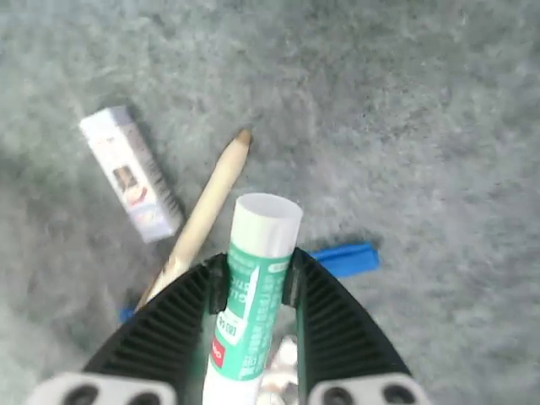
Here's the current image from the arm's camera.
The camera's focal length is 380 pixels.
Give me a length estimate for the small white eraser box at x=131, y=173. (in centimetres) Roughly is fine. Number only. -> 6
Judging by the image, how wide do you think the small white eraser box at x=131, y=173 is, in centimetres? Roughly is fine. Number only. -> 2
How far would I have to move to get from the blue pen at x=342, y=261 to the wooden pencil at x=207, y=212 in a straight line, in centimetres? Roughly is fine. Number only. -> 7
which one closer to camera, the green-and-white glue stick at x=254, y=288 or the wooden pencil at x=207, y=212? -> green-and-white glue stick
